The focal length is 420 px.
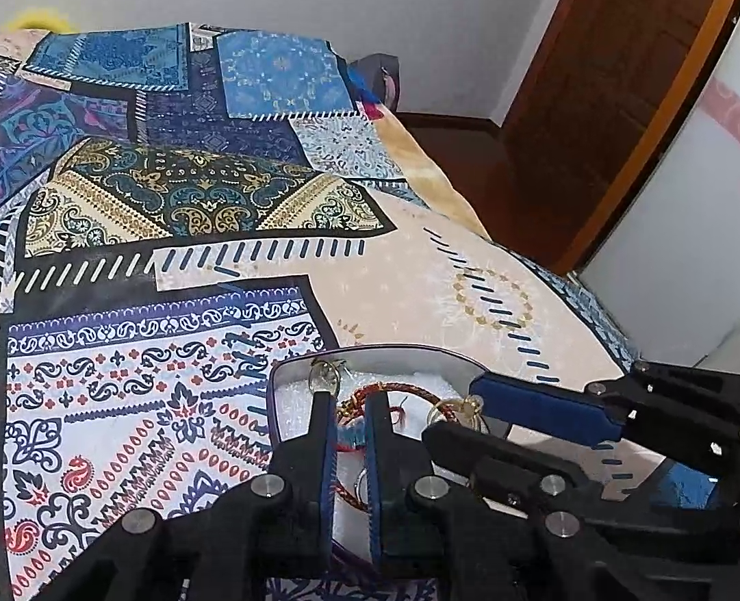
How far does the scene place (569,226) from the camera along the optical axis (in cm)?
169.6

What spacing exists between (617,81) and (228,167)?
5.850 ft

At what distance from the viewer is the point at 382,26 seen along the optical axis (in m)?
1.340

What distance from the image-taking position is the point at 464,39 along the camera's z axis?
155.7 cm

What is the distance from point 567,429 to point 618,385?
0.087 feet

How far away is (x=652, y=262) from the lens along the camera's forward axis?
978 millimetres

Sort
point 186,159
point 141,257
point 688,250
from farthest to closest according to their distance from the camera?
point 688,250 > point 186,159 > point 141,257

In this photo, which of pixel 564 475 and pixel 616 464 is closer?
pixel 564 475

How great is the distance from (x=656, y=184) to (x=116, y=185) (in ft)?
3.897

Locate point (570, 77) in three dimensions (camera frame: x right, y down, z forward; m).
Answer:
(0.916, -1.003, 1.558)

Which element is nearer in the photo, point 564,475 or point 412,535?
point 412,535

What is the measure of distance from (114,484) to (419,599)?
0.424ft

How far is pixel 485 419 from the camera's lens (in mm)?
158

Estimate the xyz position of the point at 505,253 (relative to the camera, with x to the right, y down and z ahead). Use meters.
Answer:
(0.102, -0.035, 0.305)

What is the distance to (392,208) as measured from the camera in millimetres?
304

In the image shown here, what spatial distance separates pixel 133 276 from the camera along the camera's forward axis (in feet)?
0.637

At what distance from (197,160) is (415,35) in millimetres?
1553

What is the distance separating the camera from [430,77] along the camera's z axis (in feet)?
5.439

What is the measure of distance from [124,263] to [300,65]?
50.7 cm

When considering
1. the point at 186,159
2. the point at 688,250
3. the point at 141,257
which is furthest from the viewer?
the point at 688,250

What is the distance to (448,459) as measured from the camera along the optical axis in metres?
0.127

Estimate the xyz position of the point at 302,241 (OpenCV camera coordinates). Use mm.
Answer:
(-40, -35, 248)

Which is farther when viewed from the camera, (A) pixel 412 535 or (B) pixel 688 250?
(B) pixel 688 250
